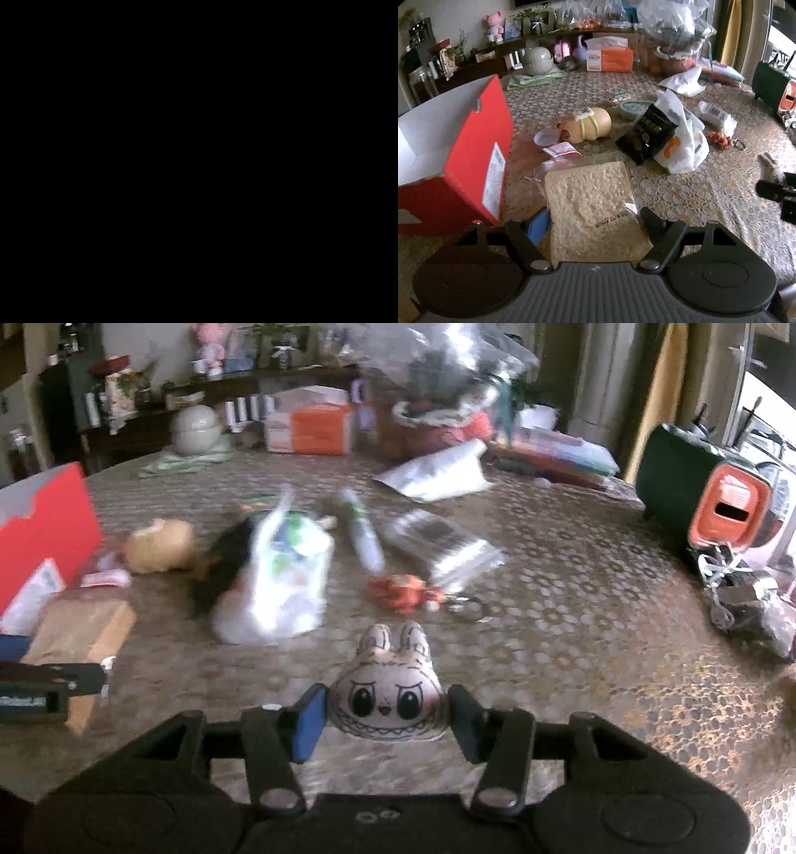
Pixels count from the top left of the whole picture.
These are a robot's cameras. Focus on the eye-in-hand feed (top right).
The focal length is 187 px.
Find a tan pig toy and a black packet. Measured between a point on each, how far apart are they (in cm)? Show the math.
Tan pig toy: pixel (587, 124), depth ~ 25.0 cm
Black packet: pixel (647, 134), depth ~ 24.2 cm
Offset in the image plane ~ 8.1 cm
Depth offset = 25.0 - 24.2 = 0.8 cm
Total distance = sqrt(offset in the image plane**2 + depth offset**2) = sqrt(8.1**2 + 0.8**2) = 8.1 cm
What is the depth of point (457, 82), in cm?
149.4
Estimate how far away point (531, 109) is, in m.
0.355
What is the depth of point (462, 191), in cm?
12.5
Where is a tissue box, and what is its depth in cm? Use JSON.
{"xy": [609, 59], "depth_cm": 45.5}
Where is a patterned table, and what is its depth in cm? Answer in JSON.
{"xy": [696, 194], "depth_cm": 21.0}
